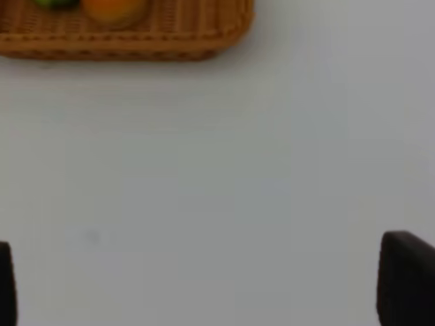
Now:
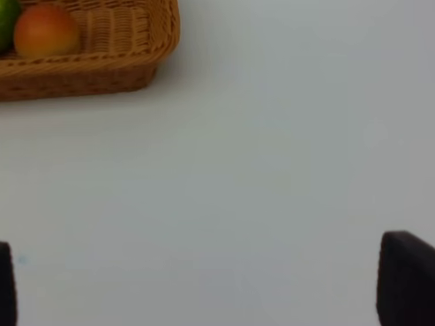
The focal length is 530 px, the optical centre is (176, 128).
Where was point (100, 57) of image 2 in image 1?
[169, 38]
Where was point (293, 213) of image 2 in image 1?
[348, 218]
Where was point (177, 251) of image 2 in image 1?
[233, 243]
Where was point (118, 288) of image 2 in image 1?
[177, 273]
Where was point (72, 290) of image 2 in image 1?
[136, 269]
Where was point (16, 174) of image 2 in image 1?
[83, 143]
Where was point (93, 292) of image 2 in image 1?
[154, 273]
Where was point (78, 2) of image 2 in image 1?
out of view
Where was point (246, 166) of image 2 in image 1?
[307, 160]
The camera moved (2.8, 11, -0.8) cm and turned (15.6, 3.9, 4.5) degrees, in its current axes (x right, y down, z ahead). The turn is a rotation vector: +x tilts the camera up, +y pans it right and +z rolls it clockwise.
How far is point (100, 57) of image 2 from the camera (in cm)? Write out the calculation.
In image 1: (169, 38)
Lens distortion: small
Corrected for the turn = (169, 38) rotated by (-15.6, -3.9, -4.5) degrees = (132, 185)
Disparity in y = 185 - 57 = 128 px
Pixels from centre = 185 - 128 = 57 px
Depth = (focal length · move down - pixels from centre · move ahead) / disparity = (530 · 11 - 57 · (-0.8)) / 128 = (5830 - (-45.6)) / 128 = 5875.6 / 128 = 45.9 cm
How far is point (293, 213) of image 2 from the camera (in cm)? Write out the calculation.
In image 1: (348, 218)
Lens distortion: small
Corrected for the turn = (348, 218) rotated by (-15.6, -3.9, -4.5) degrees = (334, 360)
Disparity in y = 360 - 213 = 147 px
Pixels from centre = 360 - 128 = 232 px
Depth = (focal length · move down - pixels from centre · move ahead) / disparity = (530 · 11 - 232 · (-0.8)) / 147 = (5830 - (-185.6)) / 147 = 6015.6 / 147 = 40.9 cm
